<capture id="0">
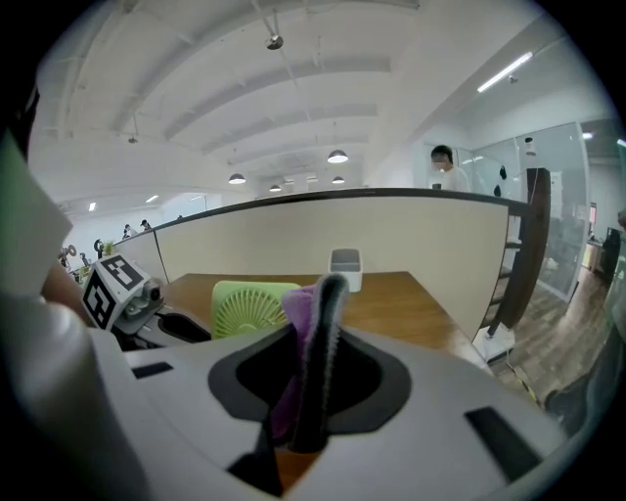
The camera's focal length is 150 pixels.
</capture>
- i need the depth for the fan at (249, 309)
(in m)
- about 0.156 m
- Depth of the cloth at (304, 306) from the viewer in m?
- about 0.096 m
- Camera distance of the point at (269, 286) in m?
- about 0.159 m
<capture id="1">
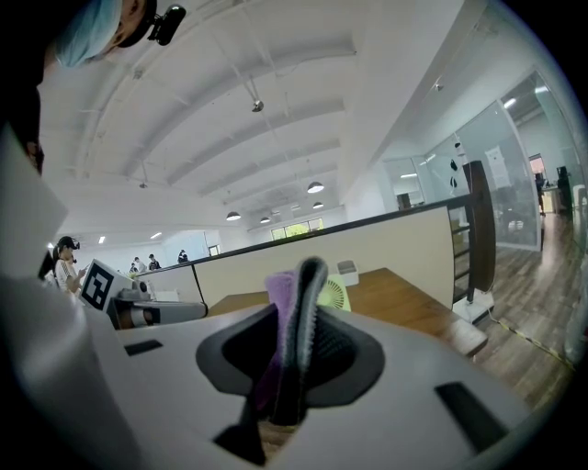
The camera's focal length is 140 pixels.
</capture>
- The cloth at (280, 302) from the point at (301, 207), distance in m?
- about 6.055 m
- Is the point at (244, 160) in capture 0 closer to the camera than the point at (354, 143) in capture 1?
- no
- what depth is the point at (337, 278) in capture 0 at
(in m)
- about 0.097 m
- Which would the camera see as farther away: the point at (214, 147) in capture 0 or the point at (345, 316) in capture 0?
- the point at (214, 147) in capture 0
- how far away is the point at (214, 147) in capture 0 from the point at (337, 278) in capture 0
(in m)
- about 5.627 m
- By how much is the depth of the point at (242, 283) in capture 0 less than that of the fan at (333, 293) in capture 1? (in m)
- 0.207 m
